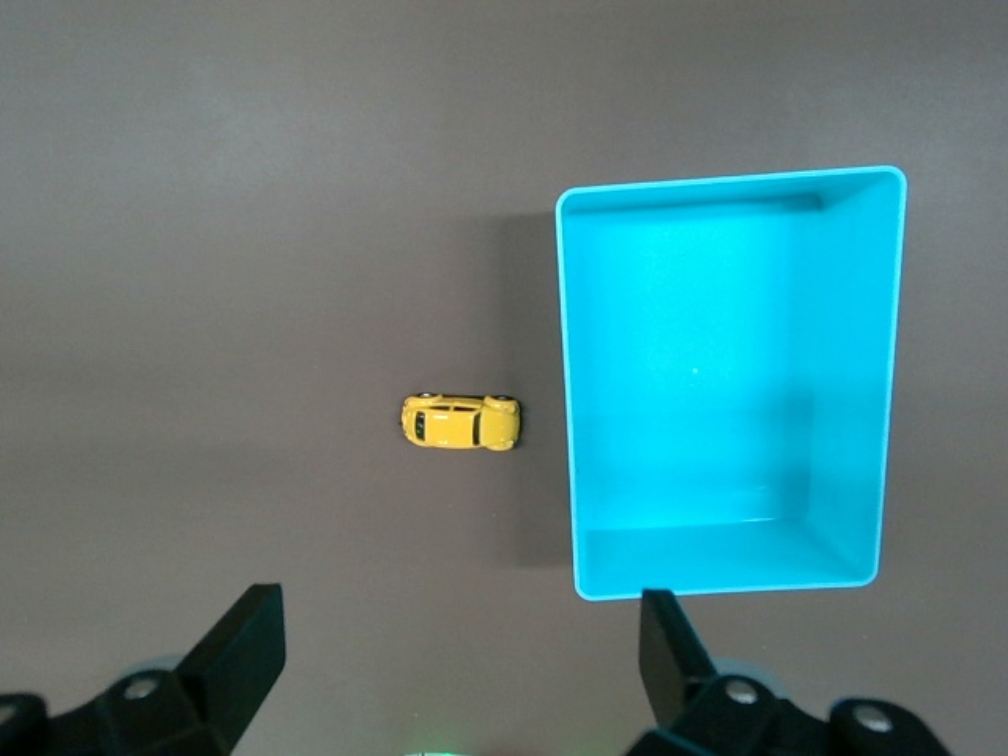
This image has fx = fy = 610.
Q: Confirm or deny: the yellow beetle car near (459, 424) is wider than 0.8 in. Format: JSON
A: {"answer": true}
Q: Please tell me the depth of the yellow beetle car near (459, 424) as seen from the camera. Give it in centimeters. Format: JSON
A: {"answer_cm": 53.2}
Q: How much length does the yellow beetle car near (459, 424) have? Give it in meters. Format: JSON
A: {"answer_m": 0.107}
